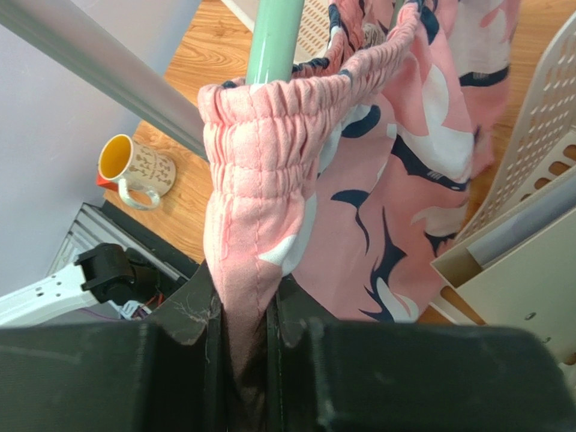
Tell me the distance between the camera and the surface at (563, 270). Measure in cm. Answer in JSON.
=> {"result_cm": 24.6}
Less than 5 cm between the lens and the surface at (432, 362)? Answer in JSON.
=> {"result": true}
which of the surface at (50, 158) and the surface at (345, 312) does the camera see from farther away
Answer in JSON.
=> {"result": "surface at (50, 158)"}
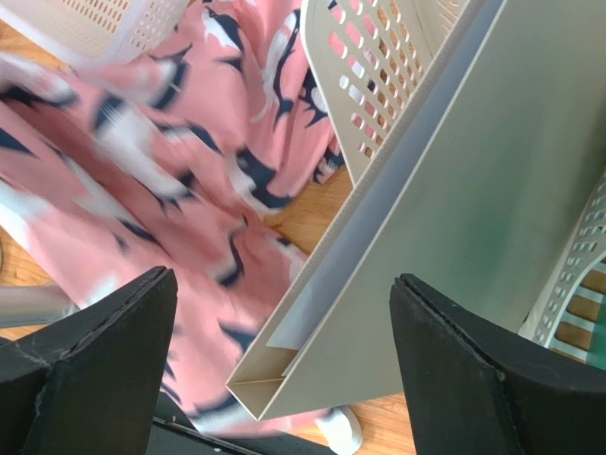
Tell me the distance between the camera and the surface at (3, 443). Measure in cm. Answer in JSON.
=> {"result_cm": 6.1}
Less than 10 cm between the lens and the surface at (387, 271)? Answer in JSON.
=> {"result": false}
which of the surface at (511, 443) and the surface at (486, 12) does the camera see from farther away
Answer in JSON.
=> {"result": "surface at (486, 12)"}
